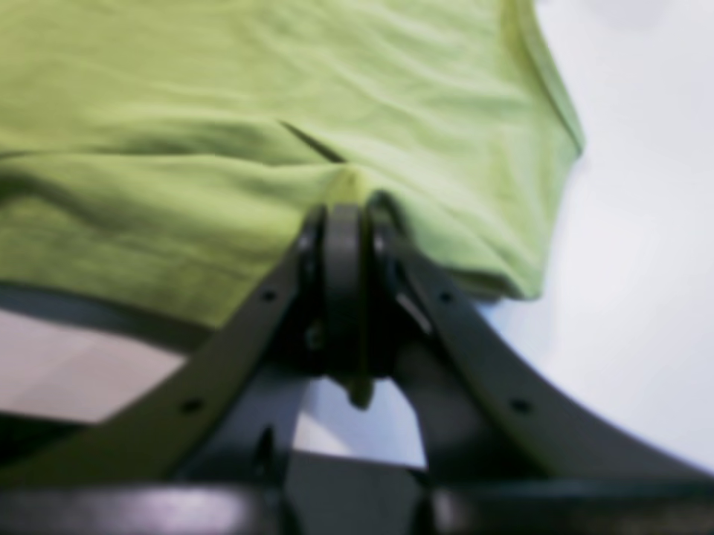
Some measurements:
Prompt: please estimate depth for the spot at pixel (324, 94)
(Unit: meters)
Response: 0.16 meters

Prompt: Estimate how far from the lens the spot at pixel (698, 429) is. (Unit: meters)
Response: 0.16 meters

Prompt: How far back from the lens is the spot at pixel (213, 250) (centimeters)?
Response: 13 centimeters

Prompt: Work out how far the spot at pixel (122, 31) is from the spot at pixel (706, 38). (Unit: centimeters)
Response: 33 centimeters

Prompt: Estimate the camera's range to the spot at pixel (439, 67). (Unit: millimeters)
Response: 175 millimeters

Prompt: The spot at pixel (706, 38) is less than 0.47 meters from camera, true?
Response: yes

